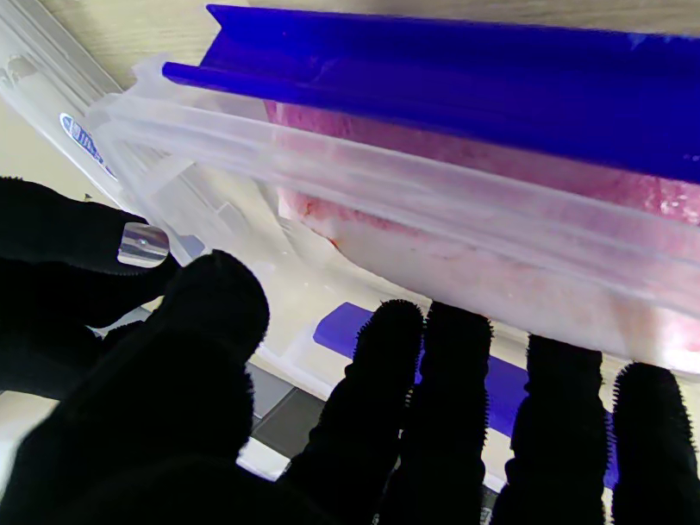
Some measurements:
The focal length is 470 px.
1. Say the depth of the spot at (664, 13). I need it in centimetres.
Approximately 9.6 centimetres.
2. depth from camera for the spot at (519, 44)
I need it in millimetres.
87 millimetres.
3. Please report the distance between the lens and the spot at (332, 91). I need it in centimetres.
Roughly 10.5 centimetres from the viewpoint.
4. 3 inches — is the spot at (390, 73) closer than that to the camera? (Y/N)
N
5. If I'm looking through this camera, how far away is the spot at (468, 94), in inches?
The spot at (468, 94) sits about 3.5 inches away.
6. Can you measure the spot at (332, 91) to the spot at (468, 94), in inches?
My estimate is 1.2 inches.
